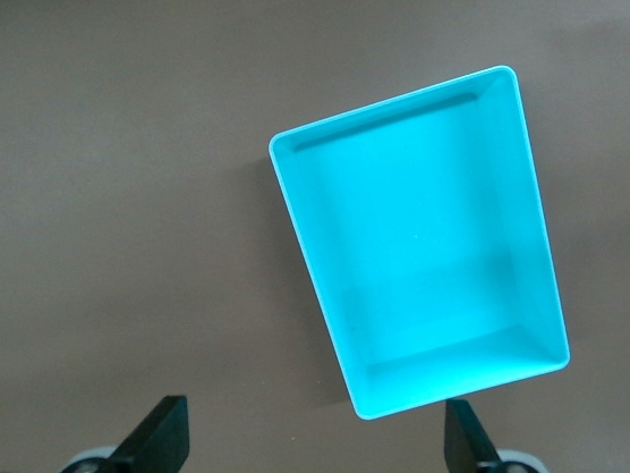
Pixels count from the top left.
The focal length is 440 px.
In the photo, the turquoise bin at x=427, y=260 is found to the right of the gripper.
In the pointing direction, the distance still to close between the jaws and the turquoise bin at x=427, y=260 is 0.382 metres.
